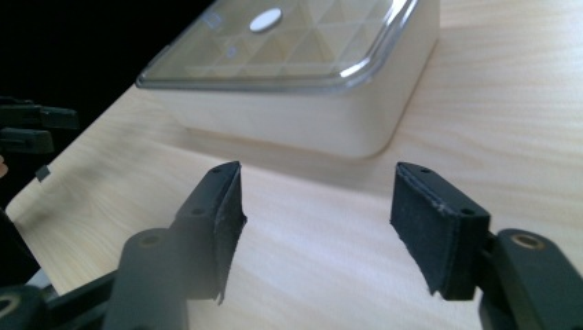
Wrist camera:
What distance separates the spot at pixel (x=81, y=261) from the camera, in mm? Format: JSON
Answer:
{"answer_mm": 310}
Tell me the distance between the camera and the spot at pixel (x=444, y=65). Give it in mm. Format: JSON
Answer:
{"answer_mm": 275}
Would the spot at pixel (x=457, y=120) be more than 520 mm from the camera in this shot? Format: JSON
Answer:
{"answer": false}
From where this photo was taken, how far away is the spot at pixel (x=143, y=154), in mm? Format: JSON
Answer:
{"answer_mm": 395}
